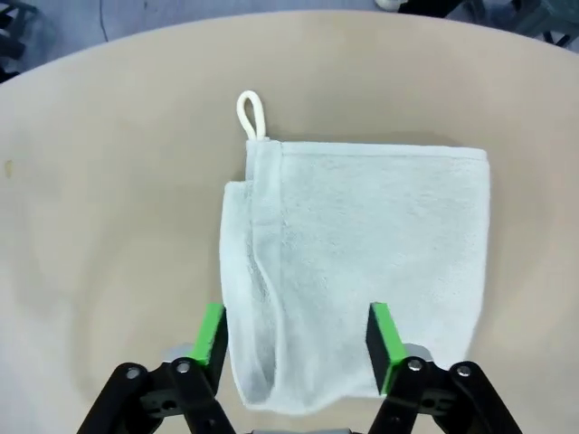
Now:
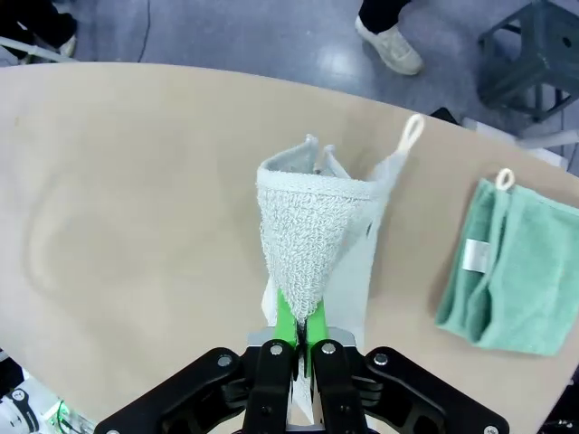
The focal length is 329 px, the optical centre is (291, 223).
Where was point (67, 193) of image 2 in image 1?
[154, 256]
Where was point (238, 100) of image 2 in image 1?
[450, 42]
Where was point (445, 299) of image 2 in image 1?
out of view
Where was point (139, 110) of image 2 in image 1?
[285, 74]
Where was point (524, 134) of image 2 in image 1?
hidden
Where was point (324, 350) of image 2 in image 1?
on the gripper
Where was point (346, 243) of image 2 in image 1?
moved
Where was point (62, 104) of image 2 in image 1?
[99, 107]
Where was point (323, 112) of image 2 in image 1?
[540, 53]
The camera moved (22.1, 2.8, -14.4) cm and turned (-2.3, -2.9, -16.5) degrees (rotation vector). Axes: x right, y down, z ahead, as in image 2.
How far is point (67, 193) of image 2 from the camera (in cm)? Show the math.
Match in image 1: (154, 256)
Lens distortion: too large to triangulate
Depth: about 38.8 cm
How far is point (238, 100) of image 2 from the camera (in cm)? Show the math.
Match in image 1: (450, 42)
Lens distortion: too large to triangulate
Depth: about 33.2 cm
